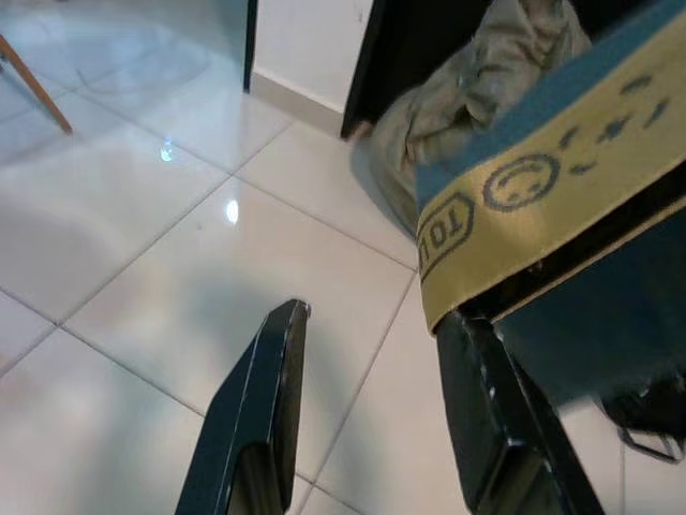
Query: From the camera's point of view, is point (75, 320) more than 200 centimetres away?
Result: No.
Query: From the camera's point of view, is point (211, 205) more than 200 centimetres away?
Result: No.
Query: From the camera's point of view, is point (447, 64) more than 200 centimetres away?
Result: No.
